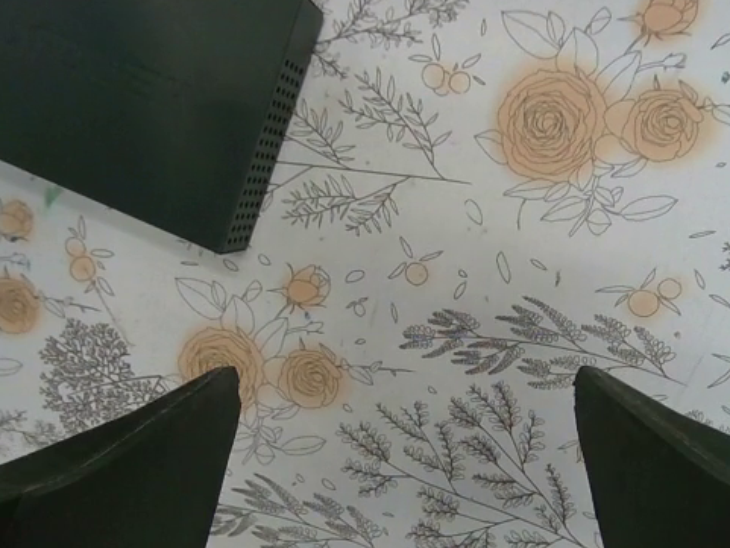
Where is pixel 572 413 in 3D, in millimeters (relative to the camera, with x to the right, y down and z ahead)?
(84, 56, 232)

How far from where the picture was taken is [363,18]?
0.236 metres

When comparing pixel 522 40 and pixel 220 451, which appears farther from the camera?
pixel 522 40

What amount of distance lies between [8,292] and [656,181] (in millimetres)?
285

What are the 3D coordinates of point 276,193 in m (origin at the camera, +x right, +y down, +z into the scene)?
(-0.036, -0.033, 0.251)

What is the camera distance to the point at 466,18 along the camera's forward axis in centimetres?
22.7

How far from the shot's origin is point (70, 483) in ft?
0.261

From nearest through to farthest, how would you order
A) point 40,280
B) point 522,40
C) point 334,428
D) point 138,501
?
point 138,501
point 522,40
point 334,428
point 40,280

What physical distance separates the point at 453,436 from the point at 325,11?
17.8cm

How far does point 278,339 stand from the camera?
0.258m

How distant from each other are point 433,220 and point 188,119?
9.9cm

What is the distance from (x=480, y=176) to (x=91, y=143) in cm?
15.0

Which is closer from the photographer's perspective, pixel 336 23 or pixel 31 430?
pixel 336 23

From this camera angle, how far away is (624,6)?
0.702ft

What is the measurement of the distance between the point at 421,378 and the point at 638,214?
107mm

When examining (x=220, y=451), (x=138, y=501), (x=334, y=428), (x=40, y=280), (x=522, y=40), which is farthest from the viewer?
(x=40, y=280)

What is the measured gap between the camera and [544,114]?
224mm

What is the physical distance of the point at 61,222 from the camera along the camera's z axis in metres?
0.276

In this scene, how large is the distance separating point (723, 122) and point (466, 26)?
101mm

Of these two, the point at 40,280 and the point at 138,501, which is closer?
the point at 138,501

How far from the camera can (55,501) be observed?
75 mm

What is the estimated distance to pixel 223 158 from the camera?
0.226 metres

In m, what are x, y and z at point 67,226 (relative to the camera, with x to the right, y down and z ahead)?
(-0.132, -0.021, 0.275)
